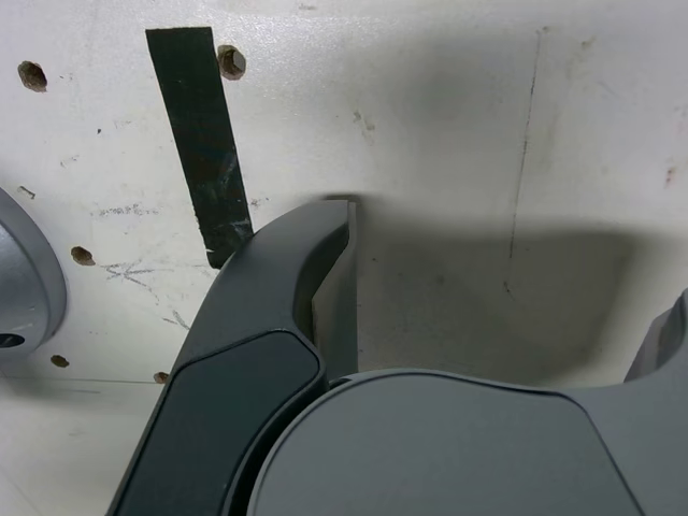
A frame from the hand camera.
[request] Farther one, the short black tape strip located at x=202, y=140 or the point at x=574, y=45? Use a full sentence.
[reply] Between the short black tape strip located at x=202, y=140 and the point at x=574, y=45, the object deeper in the scene is the short black tape strip located at x=202, y=140.
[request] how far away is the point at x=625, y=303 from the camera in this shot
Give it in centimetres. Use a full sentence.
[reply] The distance from the camera to the point at x=625, y=303 is 14.5 cm.
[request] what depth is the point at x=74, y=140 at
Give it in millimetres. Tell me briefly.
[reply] The point at x=74, y=140 sits 133 mm from the camera.
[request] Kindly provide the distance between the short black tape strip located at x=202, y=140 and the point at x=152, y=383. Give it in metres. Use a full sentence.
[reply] Measured in 3D, the distance from the short black tape strip located at x=202, y=140 to the point at x=152, y=383 is 0.123 m.
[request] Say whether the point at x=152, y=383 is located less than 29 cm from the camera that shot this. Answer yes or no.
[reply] yes
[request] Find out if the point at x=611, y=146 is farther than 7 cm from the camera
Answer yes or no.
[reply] yes
